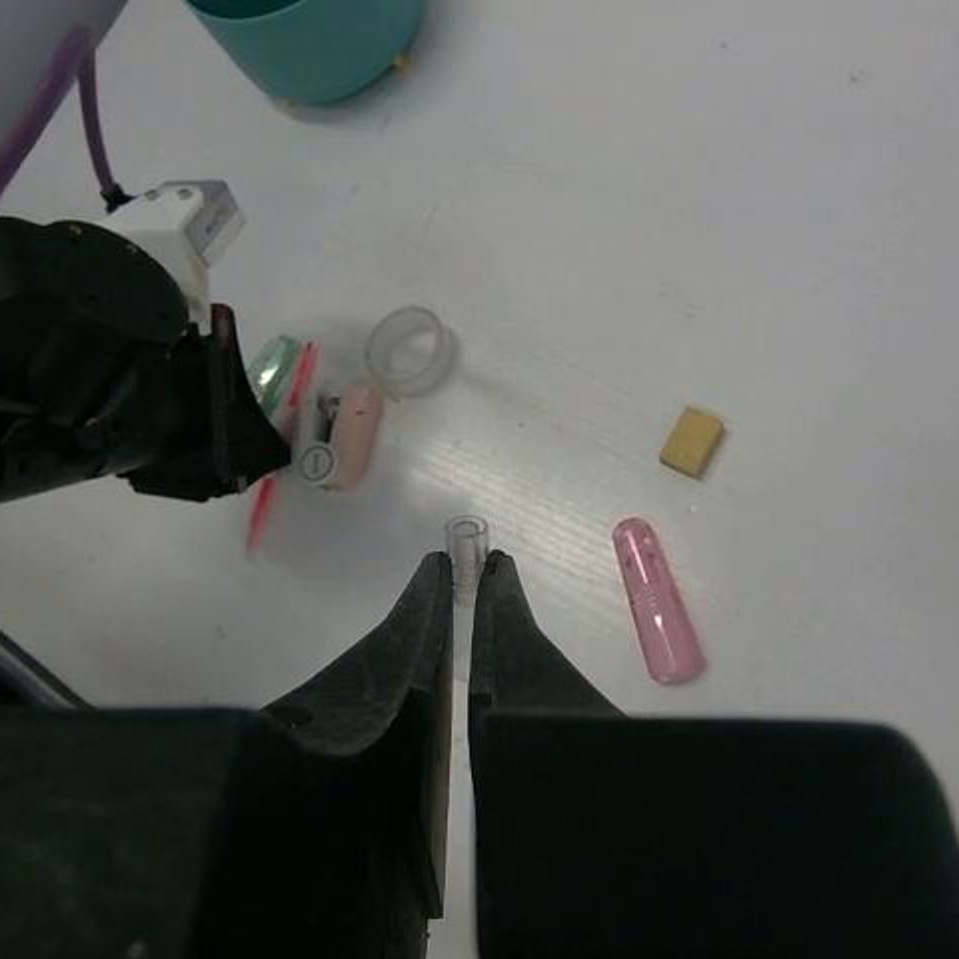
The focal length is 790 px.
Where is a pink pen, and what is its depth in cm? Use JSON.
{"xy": [668, 638], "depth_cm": 39.5}
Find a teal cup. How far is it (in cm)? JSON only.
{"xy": [312, 50], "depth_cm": 49.3}
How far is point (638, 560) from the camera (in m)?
0.412
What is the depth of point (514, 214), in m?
0.495
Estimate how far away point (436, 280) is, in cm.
49.8
